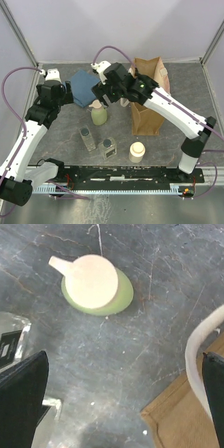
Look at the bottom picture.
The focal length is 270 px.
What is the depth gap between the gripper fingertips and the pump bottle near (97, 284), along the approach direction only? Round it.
approx. 10 cm
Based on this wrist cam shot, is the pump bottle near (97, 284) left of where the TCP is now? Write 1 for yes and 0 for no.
1
